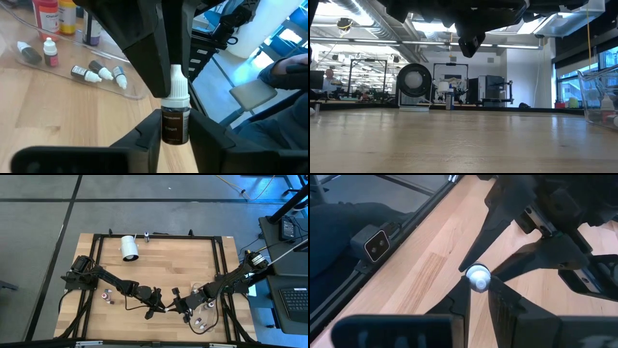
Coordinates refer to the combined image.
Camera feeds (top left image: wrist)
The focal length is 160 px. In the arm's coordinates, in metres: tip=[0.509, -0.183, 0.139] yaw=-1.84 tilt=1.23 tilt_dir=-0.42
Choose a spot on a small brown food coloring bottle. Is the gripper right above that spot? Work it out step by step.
Small brown food coloring bottle: at (174, 126)
Spot straight below the gripper: (170, 115)
Offset right in the image ≈ -0.002 m
Offset up in the image ≈ -0.015 m
Image right, in the arm's axes = (cos(yaw), sin(yaw)) = (cos(-1.84), sin(-1.84)) = (-0.266, -0.964)
Image up, in the arm's axes = (-sin(yaw), cos(yaw)) = (0.964, -0.266)
Move = offset right × image right + offset up × image up = -0.002 × (-0.266, -0.964) + (-0.015) × (0.964, -0.266) = (-0.014, 0.006) m
Target = tip + move = (0.509, -0.183) + (-0.014, 0.006) = (0.495, -0.177) m
Length of the move = √((-0.014)² + 0.006²) = 0.015 m
Lined up (within 0.02 m)? 0.015 < 0.02, so yes
